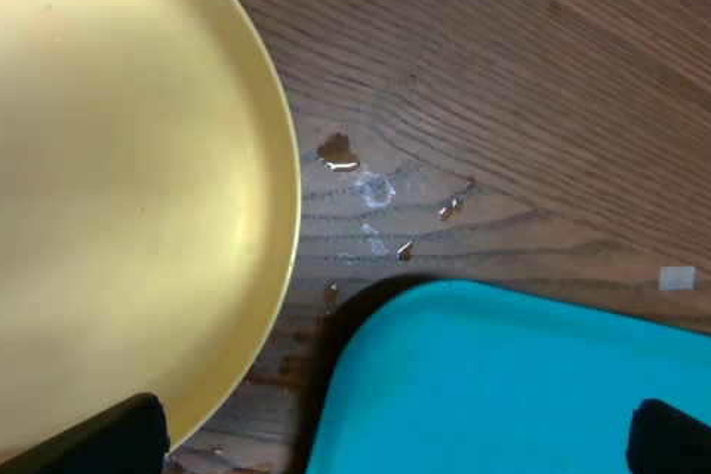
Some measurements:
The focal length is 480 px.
the plate near [144, 175] distance from fingertips: 12.2 cm
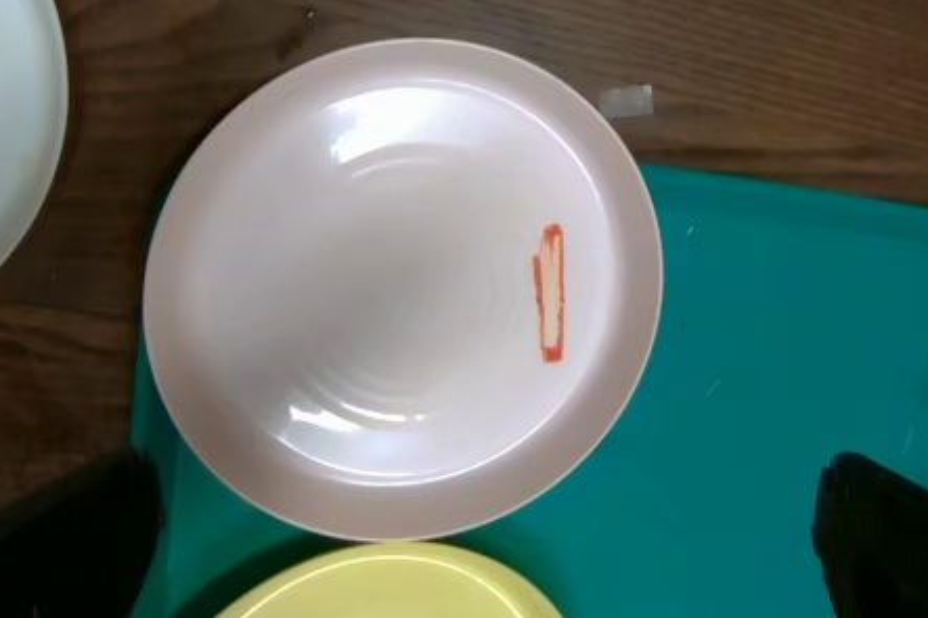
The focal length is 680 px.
the orange-smeared white plate near [403, 262] distance from fingertips: 17.2 cm
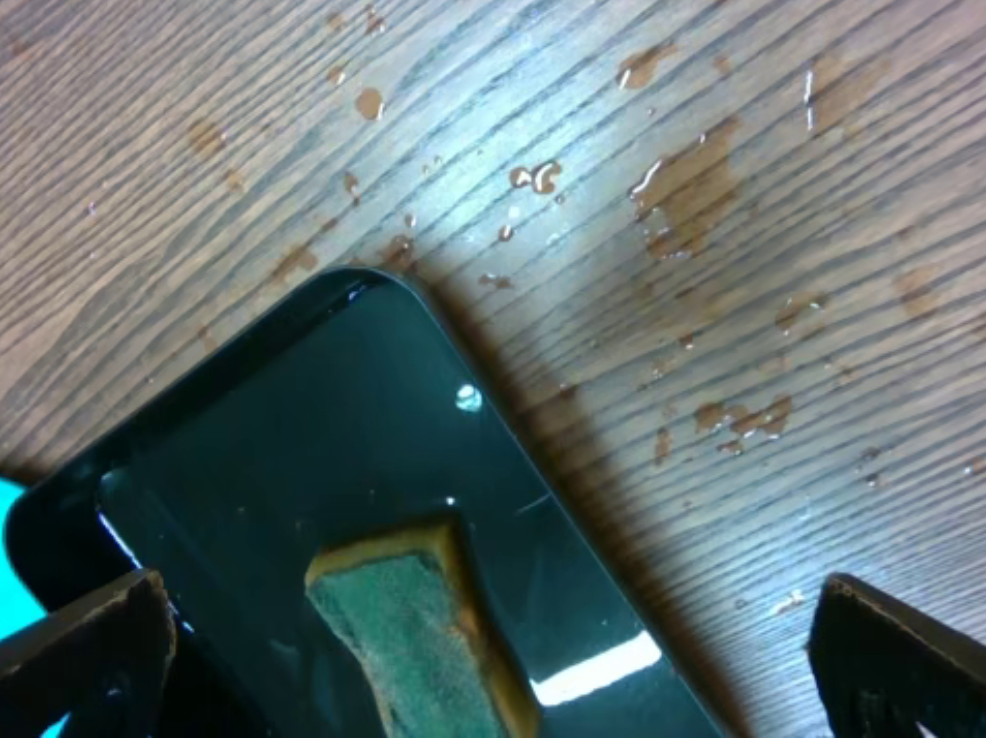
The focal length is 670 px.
the black tray near [352, 420] distance from fingertips: 16.2 cm
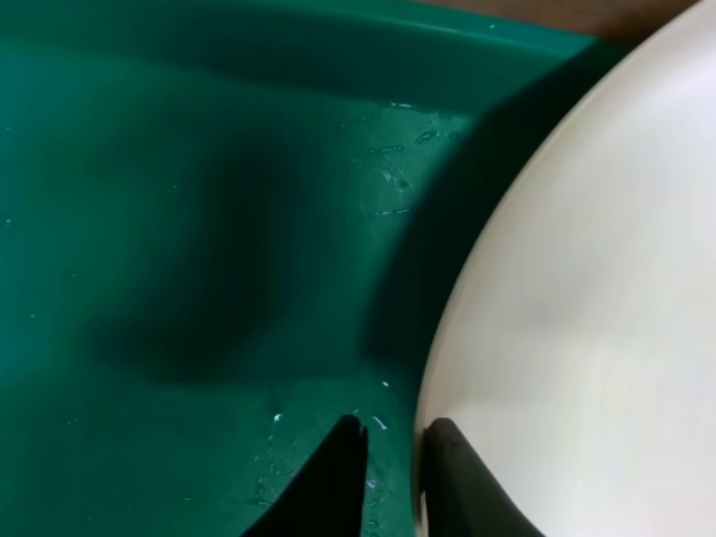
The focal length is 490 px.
the wet tray near [140, 224] distance from fingertips: 6.8 cm
